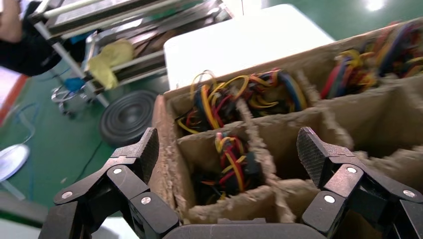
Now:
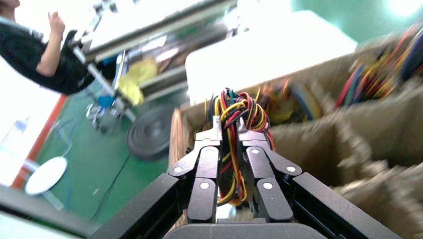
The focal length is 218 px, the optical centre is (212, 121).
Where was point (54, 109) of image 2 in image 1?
[12, 92]
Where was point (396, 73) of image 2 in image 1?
[376, 67]
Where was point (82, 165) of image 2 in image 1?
[47, 152]
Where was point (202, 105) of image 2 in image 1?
[187, 89]
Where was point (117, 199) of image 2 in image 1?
hidden
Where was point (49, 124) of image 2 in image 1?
[6, 107]
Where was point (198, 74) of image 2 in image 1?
[178, 59]
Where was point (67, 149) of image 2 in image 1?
[29, 136]
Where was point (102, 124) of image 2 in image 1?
[70, 109]
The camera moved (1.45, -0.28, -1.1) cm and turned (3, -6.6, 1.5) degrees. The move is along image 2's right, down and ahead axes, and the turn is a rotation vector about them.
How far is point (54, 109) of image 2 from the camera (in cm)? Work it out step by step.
Same point in image 1: (12, 92)
Lens distortion: small
Without the rotation = (12, 92) rotated by (-3, 6.6, -1.5) degrees = (54, 110)
Parallax in y = 110 - 109 = 1 px, too small to triangulate
Depth by eye ≈ 316.3 cm
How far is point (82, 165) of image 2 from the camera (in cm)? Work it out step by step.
Same point in image 1: (47, 152)
Lens distortion: small
Without the rotation = (47, 152) rotated by (-3, 6.6, -1.5) degrees = (83, 165)
Parallax in x = 83 - 82 = 1 px, too small to triangulate
Depth by eye ≈ 225.3 cm
